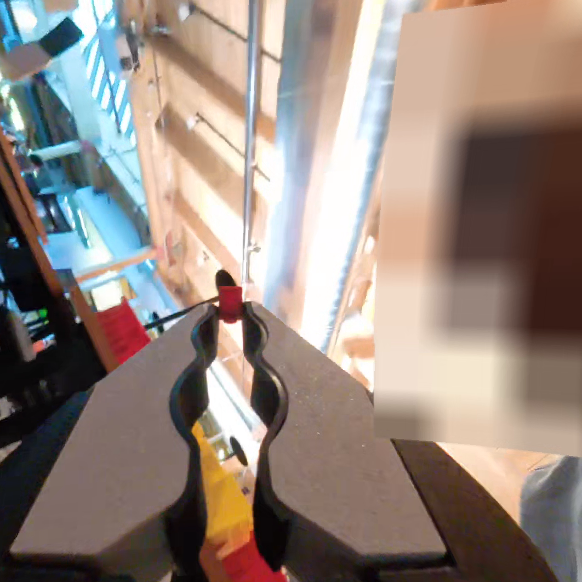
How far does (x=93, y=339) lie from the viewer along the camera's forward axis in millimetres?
1022

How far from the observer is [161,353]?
104 mm

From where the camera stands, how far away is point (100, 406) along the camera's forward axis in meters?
0.084

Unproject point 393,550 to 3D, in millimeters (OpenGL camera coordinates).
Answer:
(15, -39, -62)

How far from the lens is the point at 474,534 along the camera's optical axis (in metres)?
0.067

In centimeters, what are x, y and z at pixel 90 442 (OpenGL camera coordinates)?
(-3.8, -2.9, -7.5)

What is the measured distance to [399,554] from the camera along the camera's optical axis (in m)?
0.062

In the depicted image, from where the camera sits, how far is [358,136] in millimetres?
2893

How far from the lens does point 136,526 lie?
0.060 m

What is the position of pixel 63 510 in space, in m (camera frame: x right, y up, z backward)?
(-0.036, -0.035, -0.061)

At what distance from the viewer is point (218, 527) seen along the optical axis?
782mm

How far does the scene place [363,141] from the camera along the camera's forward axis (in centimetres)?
286.1
